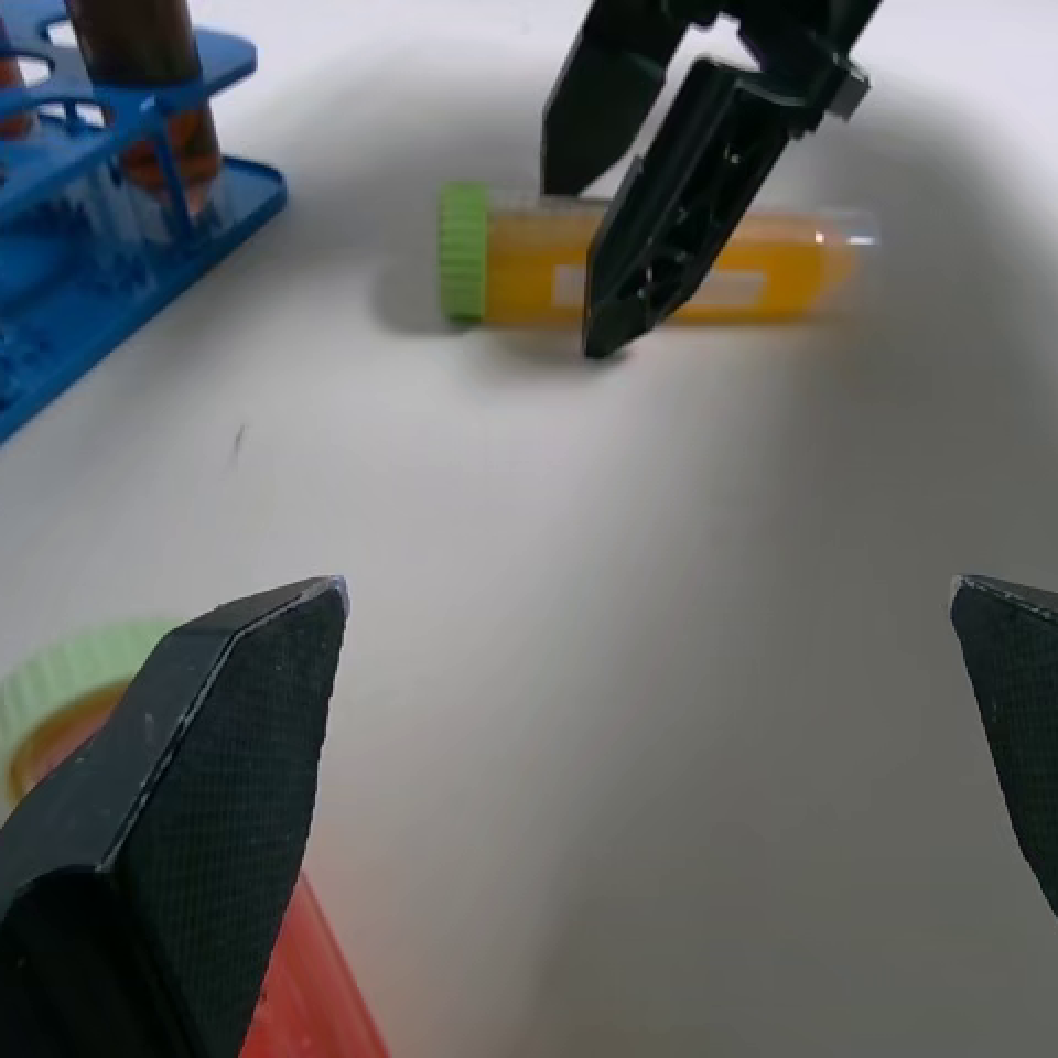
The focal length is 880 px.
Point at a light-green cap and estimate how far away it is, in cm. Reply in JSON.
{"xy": [463, 225], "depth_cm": 21.8}
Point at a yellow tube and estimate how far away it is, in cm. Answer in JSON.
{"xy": [512, 247], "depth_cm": 22.3}
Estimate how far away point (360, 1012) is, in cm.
11.9
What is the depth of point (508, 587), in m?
0.176
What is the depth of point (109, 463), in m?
0.196
